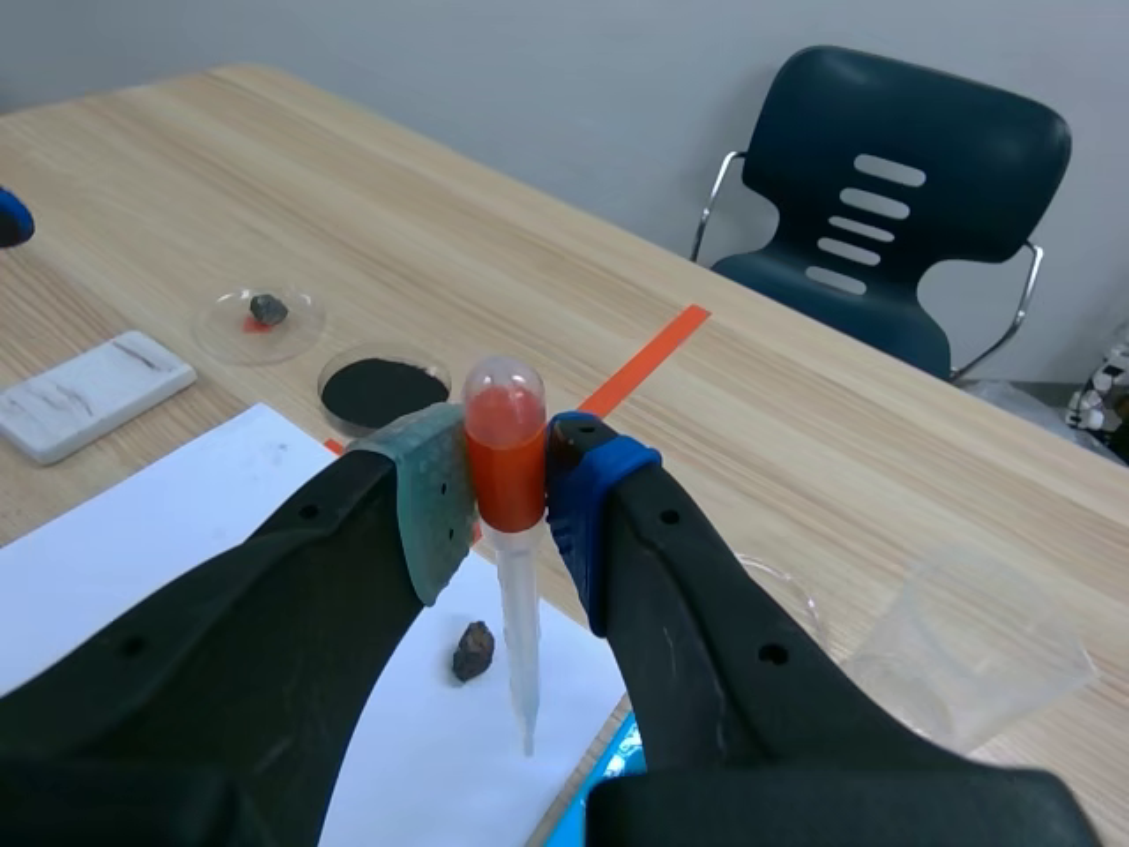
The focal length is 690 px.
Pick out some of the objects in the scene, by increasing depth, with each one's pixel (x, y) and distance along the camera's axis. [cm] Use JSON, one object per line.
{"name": "white paper sheet", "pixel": [431, 759], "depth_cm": 32.0}
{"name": "clear plastic cup", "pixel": [969, 648], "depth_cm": 32.6}
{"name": "small dark rock", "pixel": [473, 655], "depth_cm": 34.1}
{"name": "white marble box", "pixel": [52, 415], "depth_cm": 40.9}
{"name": "clear petri dish", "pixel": [791, 595], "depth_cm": 41.6}
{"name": "clear petri dish", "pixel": [366, 387], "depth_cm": 48.1}
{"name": "clear petri dish", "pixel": [224, 329], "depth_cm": 50.4}
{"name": "small dark rock", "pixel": [267, 309], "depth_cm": 50.9}
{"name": "orange tape strip", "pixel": [643, 364], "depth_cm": 54.8}
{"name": "dark green chair", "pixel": [877, 172], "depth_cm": 109.0}

